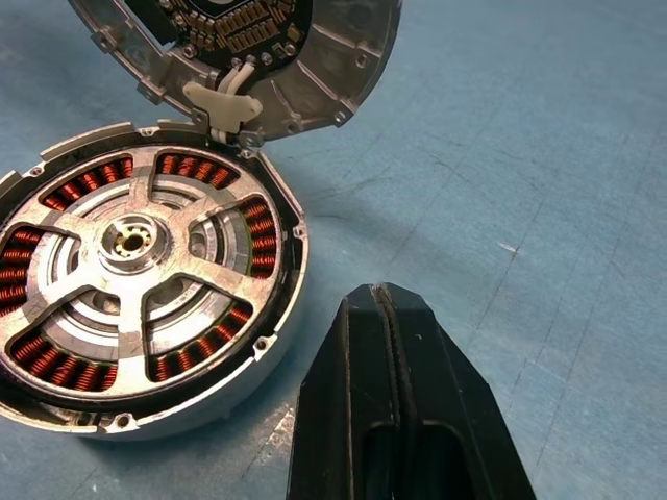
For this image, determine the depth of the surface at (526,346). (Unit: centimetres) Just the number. 15
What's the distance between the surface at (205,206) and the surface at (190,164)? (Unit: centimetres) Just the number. 2
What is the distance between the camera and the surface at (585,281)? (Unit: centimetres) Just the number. 16
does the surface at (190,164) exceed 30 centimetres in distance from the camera no
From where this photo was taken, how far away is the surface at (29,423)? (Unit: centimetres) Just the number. 9
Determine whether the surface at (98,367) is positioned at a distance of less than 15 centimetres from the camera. yes
